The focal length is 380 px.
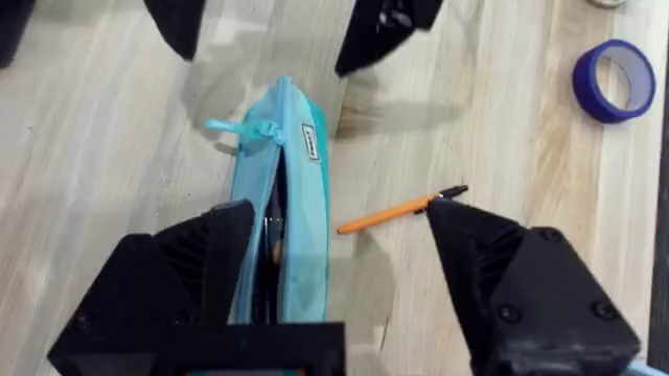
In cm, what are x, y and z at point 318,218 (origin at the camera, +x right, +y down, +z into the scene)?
(-1.6, 2.7, 28.6)

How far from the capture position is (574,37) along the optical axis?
469mm

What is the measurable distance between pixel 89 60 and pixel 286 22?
18.4 cm

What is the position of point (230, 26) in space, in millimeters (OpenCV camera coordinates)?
(-106, -153, 374)

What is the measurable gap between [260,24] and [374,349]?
33.7 cm

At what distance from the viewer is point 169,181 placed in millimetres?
343

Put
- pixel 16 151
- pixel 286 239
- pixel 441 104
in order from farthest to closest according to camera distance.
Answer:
1. pixel 441 104
2. pixel 16 151
3. pixel 286 239

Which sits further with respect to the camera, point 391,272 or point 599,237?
point 599,237

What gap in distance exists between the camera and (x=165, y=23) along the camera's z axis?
19.8cm

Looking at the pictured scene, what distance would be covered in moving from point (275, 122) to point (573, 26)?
41.5cm

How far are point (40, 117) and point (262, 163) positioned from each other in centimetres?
21.2

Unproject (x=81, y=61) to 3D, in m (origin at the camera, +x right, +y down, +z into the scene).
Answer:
(-0.230, -0.108, 0.339)

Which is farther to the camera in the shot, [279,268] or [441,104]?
[441,104]

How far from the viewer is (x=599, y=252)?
0.44m

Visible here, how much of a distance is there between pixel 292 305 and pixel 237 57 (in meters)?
0.24

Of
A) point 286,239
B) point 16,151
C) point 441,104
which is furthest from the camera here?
point 441,104

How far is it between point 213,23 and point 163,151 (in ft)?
0.44

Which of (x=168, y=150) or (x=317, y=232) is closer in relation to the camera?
(x=317, y=232)

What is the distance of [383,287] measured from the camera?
1.227ft

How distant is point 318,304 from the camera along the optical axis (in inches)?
10.85

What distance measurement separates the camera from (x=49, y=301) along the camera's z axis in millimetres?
311

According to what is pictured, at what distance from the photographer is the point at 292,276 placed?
0.26 metres

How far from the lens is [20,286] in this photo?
30.8 centimetres
